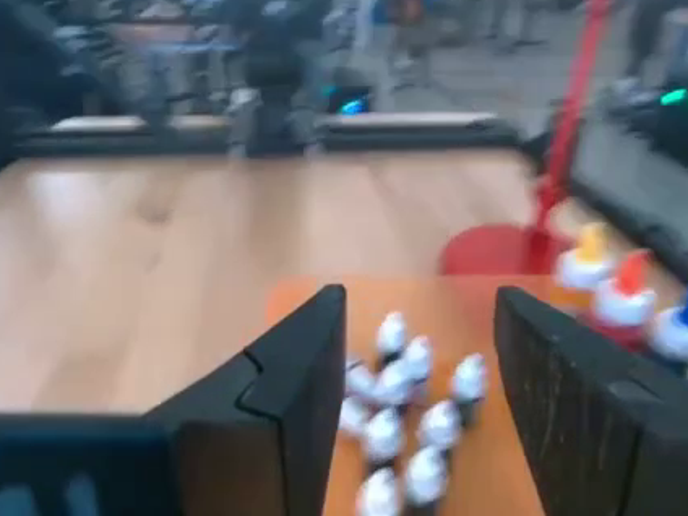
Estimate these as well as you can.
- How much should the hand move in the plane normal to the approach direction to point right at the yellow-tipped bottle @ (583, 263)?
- 12.4 cm right, 8.2 cm down
